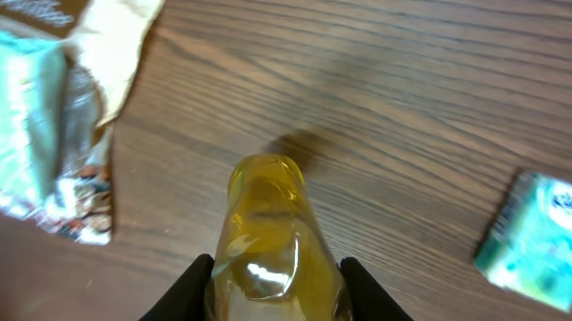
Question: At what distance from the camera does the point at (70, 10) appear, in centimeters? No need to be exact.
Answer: 22 cm

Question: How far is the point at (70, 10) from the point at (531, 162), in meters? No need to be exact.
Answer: 0.33 m

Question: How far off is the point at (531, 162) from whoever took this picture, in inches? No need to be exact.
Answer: 8 in

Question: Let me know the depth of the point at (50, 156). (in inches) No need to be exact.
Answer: 9 in

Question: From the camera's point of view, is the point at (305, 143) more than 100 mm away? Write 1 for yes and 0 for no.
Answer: 1

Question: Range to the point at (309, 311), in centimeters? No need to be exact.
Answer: 7 cm

